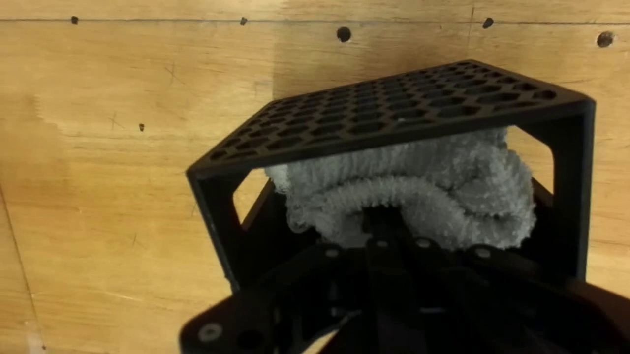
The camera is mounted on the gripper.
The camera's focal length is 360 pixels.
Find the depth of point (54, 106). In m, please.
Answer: approximately 0.29 m
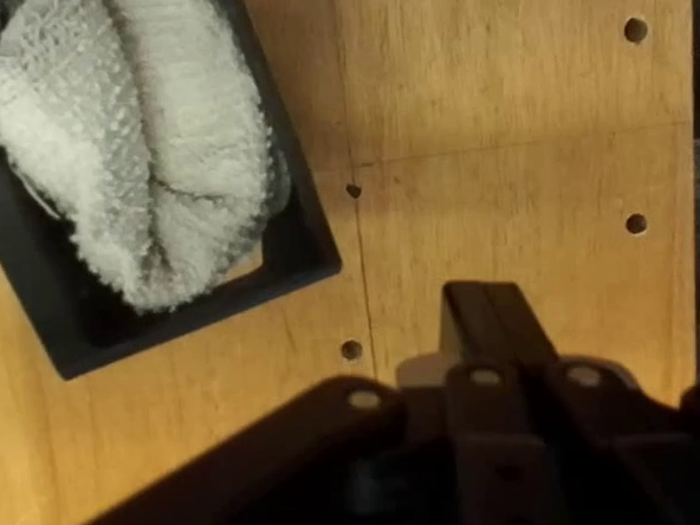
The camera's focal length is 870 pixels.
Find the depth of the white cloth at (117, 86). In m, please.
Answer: approximately 0.21 m
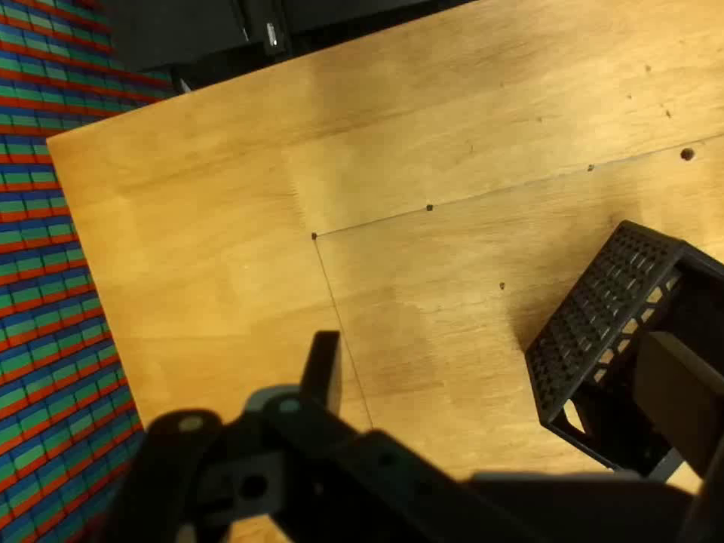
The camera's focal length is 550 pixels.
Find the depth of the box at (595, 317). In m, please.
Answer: approximately 0.35 m
